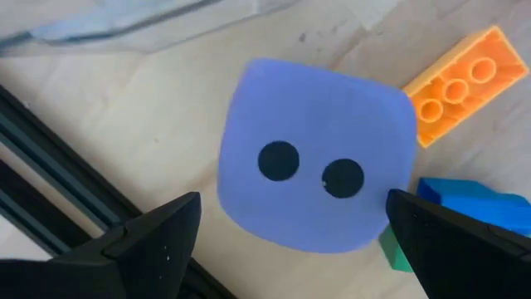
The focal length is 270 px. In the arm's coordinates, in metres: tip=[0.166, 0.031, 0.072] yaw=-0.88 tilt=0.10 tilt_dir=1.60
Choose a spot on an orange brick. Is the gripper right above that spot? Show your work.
Orange brick: at (482, 66)
Where the gripper would land: (292, 199)
Offset right in the image ≈ 0.099 m
Offset up in the image ≈ 0.052 m
Image right, in the arm's axes = (cos(yaw), sin(yaw)) = (cos(-0.88), sin(-0.88)) = (0.637, -0.771)
Image up, in the arm's axes = (-sin(yaw), cos(yaw)) = (0.771, 0.637)
Move = offset right * image right + offset up * image up = 0.099 * (0.637, -0.771) + 0.052 * (0.771, 0.637) = (0.103, -0.043) m
Goal = tip + move = (0.166, 0.031) + (0.103, -0.043) = (0.269, -0.012) m
Distance to move = sqrt(0.103^2 + (-0.043)^2) = 0.112 m
Lined up (within 0.02 m)? 0.112 >= 0.02, so no
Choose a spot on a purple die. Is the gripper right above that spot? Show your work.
Purple die: at (319, 142)
Where the gripper would land: (292, 199)
Offset right in the image ≈ 0.010 m
Offset up in the image ≈ 0.023 m
Image right, in the arm's axes = (cos(yaw), sin(yaw)) = (cos(-0.88), sin(-0.88)) = (0.637, -0.771)
Image up, in the arm's axes = (-sin(yaw), cos(yaw)) = (0.771, 0.637)
Move = offset right * image right + offset up * image up = 0.010 * (0.637, -0.771) + 0.023 * (0.771, 0.637) = (0.024, 0.007) m
Goal = tip + move = (0.166, 0.031) + (0.024, 0.007) = (0.190, 0.038) m
Distance to move = sqrt(0.024^2 + 0.007^2) = 0.025 m
Lined up (within 0.02 m)? 0.025 >= 0.02, so no
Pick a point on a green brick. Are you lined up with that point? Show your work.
Green brick: at (395, 256)
Where the gripper would land: (292, 199)
Offset right in the image ≈ 0.066 m
Offset up in the image ≈ -0.063 m
Image right, in the arm's axes = (cos(yaw), sin(yaw)) = (cos(-0.88), sin(-0.88)) = (0.637, -0.771)
Image up, in the arm's axes = (-sin(yaw), cos(yaw)) = (0.771, 0.637)
Move = offset right * image right + offset up * image up = 0.066 * (0.637, -0.771) + (-0.063) * (0.771, 0.637) = (-0.007, -0.091) m
Goal = tip + move = (0.166, 0.031) + (-0.007, -0.091) = (0.159, -0.060) m
Distance to move = sqrt((-0.007)^2 + (-0.091)^2) = 0.091 m
Lined up (within 0.02 m)? 0.091 >= 0.02, so no
